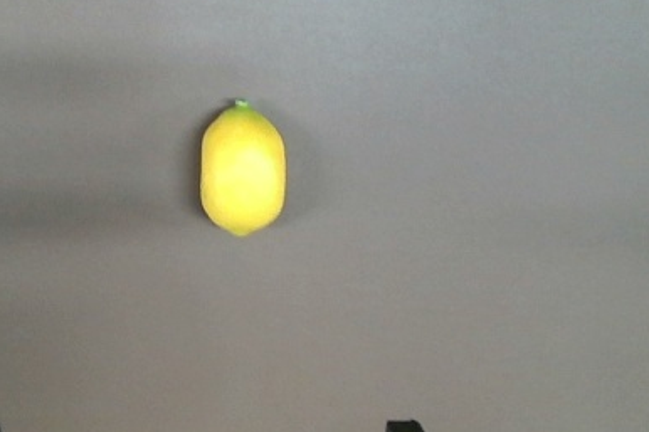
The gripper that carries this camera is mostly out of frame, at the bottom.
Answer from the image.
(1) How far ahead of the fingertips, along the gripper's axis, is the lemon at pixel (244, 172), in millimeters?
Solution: roughly 264mm
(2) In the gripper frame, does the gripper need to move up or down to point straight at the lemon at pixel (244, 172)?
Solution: up
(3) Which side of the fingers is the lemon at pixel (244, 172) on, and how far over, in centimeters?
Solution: right 1.7cm
